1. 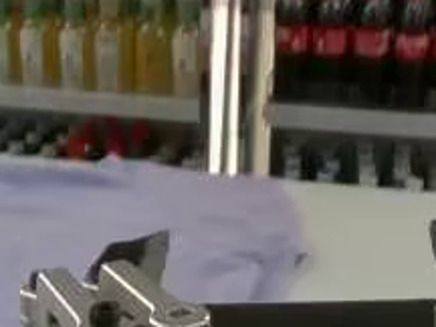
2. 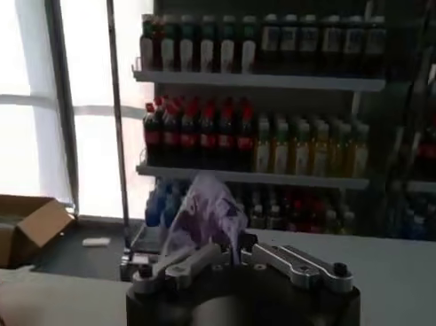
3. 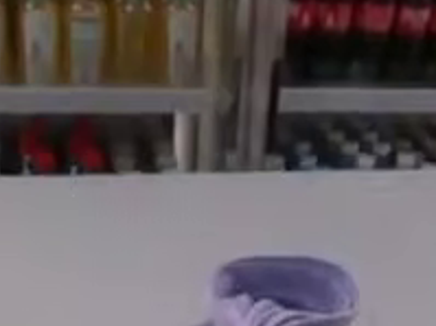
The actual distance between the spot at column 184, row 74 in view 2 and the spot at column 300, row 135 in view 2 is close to 47.9 cm.
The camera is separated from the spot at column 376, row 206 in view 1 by 46.0 cm.
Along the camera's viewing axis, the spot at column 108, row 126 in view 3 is 132.4 cm out.
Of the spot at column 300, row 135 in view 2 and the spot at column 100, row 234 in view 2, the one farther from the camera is the spot at column 100, row 234 in view 2.
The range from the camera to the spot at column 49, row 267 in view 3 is 45.4 cm.
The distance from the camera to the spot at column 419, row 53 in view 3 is 125.7 cm.
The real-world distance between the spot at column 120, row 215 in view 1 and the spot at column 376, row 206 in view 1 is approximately 17.4 cm.
